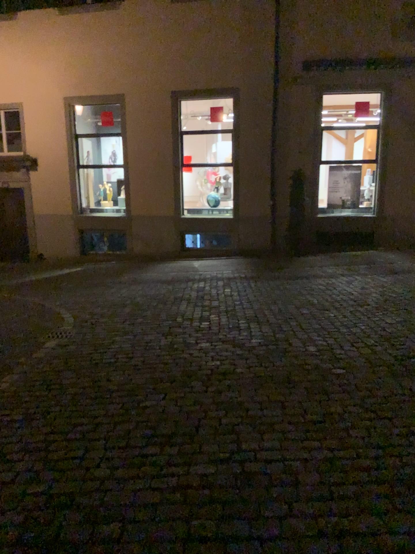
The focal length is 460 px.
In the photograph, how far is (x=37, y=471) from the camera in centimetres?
278

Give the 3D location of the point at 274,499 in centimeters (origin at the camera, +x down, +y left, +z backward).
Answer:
(118, -35, -239)

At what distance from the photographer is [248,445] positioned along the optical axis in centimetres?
294

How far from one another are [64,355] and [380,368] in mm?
3192

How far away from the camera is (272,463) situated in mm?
2729

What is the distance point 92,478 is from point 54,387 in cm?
161

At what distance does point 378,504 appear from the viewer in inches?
90.9

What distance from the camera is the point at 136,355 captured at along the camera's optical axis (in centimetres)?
490

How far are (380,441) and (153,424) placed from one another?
153 centimetres

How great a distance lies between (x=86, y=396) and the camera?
389 cm

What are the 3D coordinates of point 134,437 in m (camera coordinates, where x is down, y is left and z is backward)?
(1.13, 0.49, -3.14)

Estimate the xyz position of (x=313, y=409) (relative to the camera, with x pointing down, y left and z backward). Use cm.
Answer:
(102, -79, -341)

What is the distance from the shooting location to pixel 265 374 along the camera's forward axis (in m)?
4.15

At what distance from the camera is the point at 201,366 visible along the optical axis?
14.7 feet

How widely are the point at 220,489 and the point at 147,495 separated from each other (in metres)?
0.40

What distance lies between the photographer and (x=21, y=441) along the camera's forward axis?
3.16m
